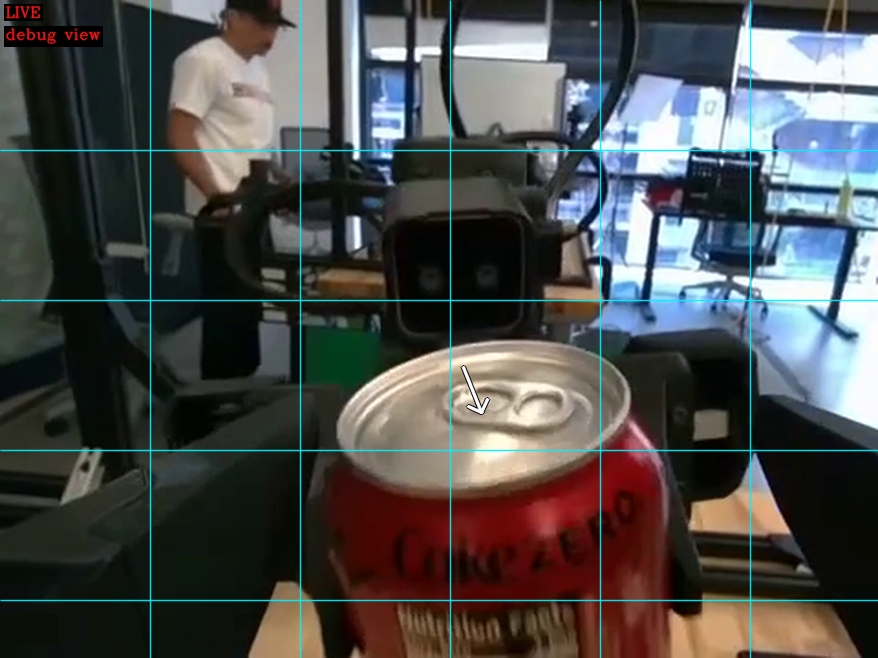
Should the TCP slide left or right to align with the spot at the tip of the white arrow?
From what I can see, left.
